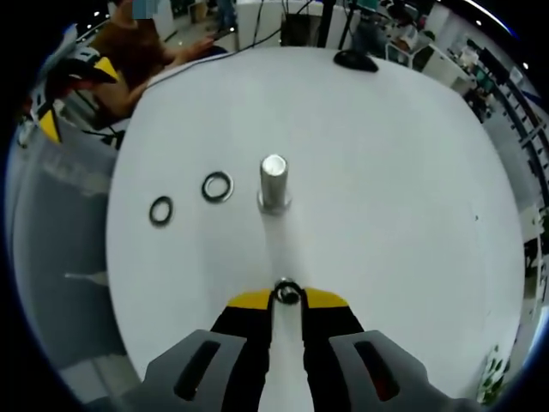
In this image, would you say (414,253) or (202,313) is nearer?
(202,313)

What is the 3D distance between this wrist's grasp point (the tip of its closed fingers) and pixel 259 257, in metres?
0.047

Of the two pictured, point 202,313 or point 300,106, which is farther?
point 300,106

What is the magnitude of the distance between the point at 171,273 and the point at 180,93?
0.292 m

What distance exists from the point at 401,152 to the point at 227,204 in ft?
0.789

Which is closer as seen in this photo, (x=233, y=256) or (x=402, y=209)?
(x=233, y=256)

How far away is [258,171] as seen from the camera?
18.9cm

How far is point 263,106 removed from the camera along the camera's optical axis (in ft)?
0.731

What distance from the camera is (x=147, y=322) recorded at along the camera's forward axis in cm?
13.0

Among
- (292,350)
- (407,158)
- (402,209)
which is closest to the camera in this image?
(292,350)

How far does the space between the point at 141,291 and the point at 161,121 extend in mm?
241

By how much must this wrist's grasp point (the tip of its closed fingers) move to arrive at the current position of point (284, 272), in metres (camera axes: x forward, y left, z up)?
(0.032, 0.001, 0.005)

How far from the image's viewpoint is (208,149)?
0.647 ft

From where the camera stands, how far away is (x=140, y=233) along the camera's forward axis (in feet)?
0.531

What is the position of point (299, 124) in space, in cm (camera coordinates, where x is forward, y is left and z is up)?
(21.3, -2.4, 10.8)

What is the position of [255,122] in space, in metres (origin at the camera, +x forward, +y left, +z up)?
(0.212, 0.033, 0.112)

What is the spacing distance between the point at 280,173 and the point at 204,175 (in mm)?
111

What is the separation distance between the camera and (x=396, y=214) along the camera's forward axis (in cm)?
18.1

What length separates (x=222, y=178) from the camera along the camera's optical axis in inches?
7.27

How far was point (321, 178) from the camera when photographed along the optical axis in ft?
0.622

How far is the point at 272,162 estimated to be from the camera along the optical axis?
0.116 metres

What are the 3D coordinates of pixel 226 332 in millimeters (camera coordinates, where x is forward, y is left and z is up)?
(61, 23, -52)

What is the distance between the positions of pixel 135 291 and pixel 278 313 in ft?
0.531

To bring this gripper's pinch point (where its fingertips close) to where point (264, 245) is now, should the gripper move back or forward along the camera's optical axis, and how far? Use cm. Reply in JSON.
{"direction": "forward", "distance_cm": 4.0}

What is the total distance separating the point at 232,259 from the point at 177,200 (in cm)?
8.9

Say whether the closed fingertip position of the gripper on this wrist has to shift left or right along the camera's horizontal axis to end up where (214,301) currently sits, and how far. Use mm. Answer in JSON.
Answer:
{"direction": "left", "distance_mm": 65}

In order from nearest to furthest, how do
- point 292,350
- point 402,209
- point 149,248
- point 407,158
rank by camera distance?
point 292,350
point 149,248
point 402,209
point 407,158
